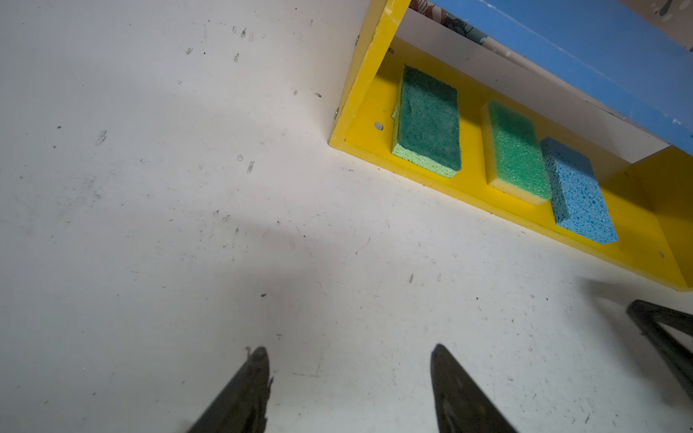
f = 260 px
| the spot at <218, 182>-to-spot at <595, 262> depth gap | 11.8 centimeters |
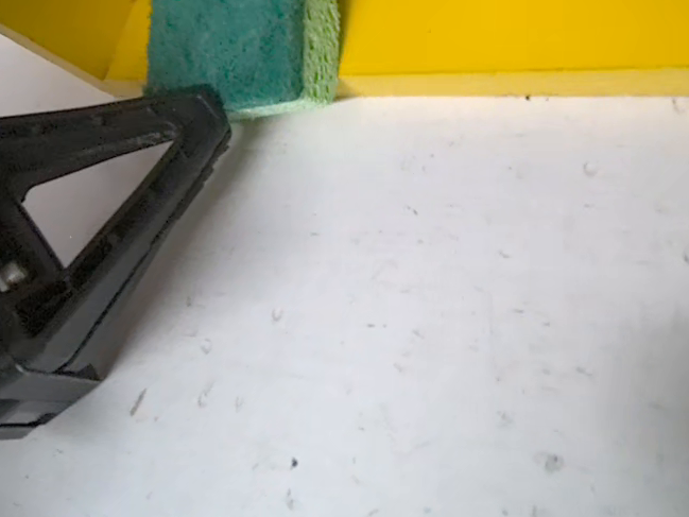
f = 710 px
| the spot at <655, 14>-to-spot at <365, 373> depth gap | 3.8 centimeters |
